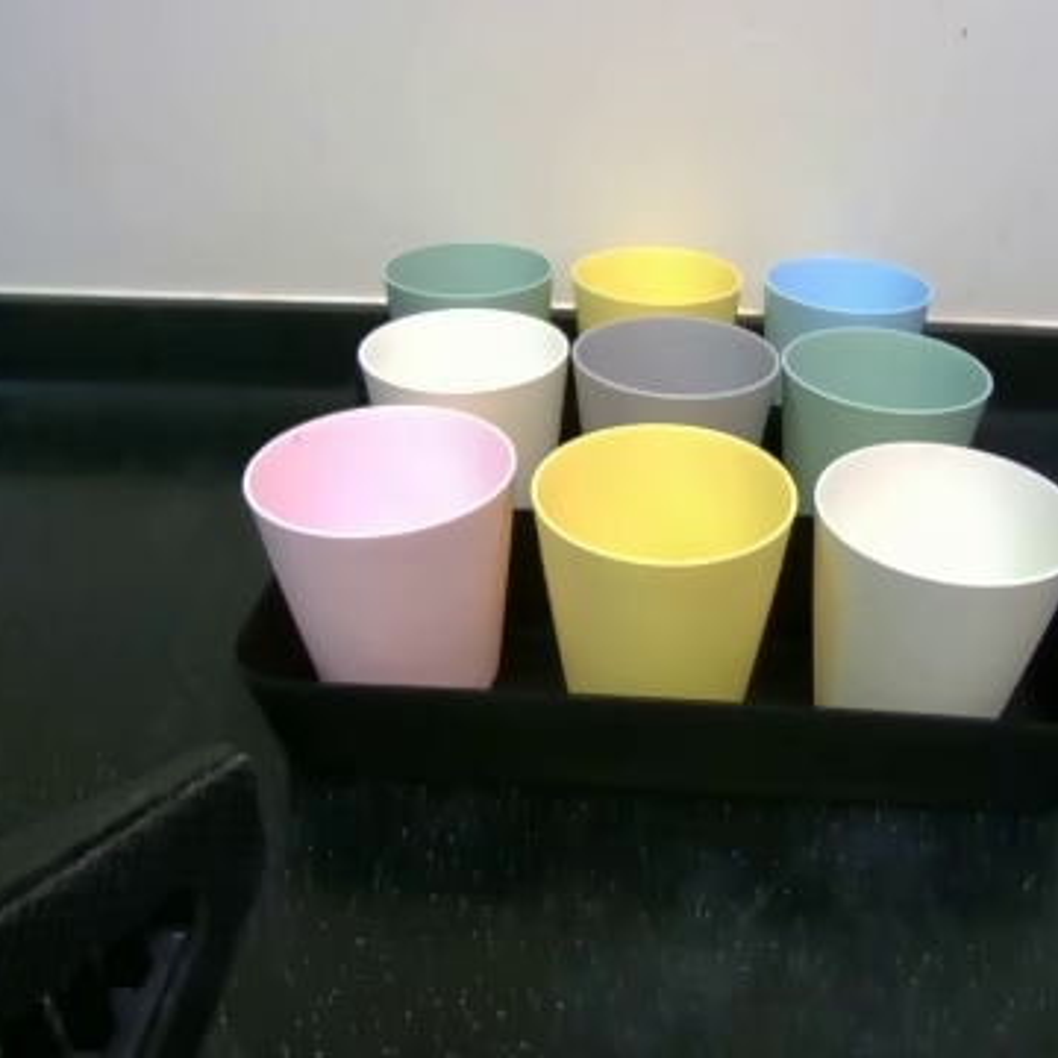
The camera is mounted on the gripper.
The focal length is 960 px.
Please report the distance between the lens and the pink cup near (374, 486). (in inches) 11.9 in.
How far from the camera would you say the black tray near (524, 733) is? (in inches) 10.8 in.
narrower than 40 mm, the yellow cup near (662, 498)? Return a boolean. False
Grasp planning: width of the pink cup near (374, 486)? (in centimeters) 6.6 cm.
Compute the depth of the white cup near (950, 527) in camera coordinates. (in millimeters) 298 mm.
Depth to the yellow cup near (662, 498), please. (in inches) 12.0 in.
